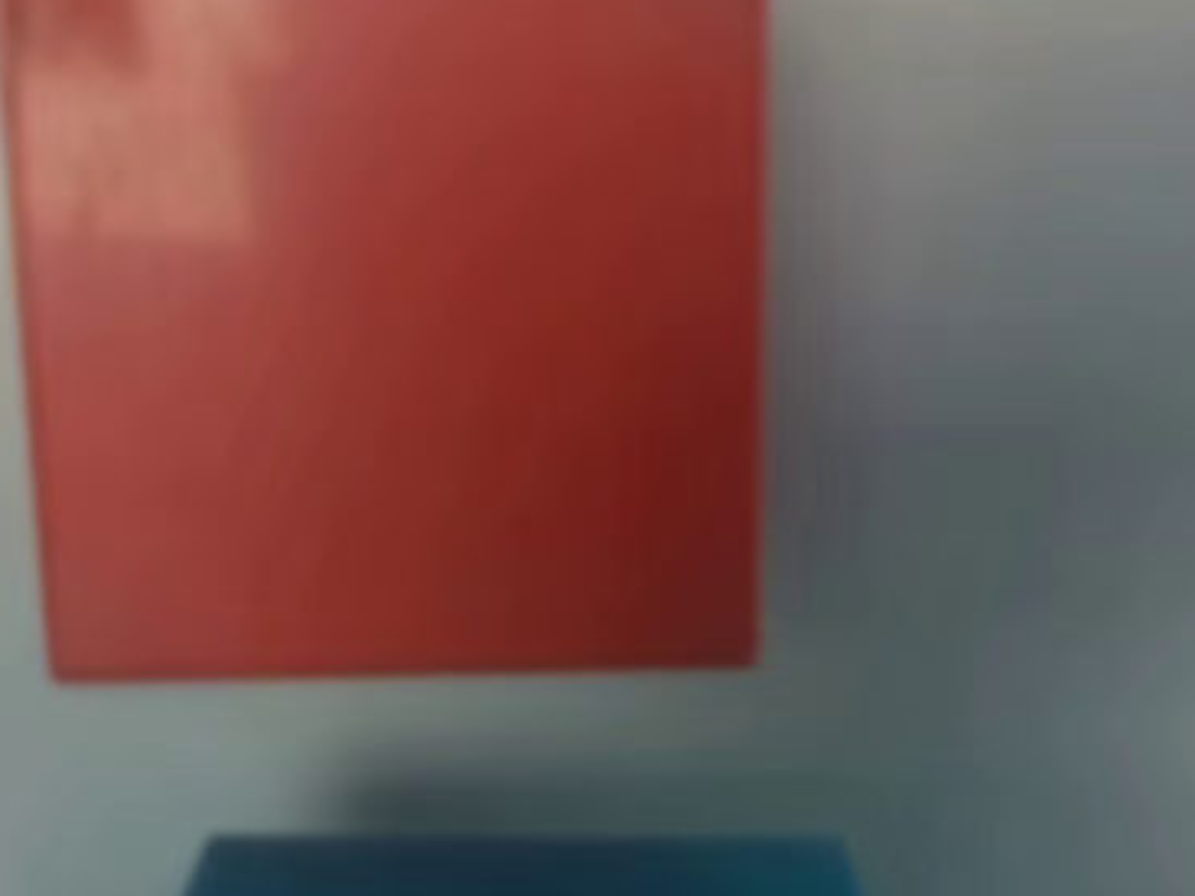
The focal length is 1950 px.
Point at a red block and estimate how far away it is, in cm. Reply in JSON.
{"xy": [385, 190], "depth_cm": 10.9}
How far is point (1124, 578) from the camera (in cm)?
14.7
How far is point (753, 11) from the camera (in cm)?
10.7
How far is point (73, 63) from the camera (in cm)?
10.7
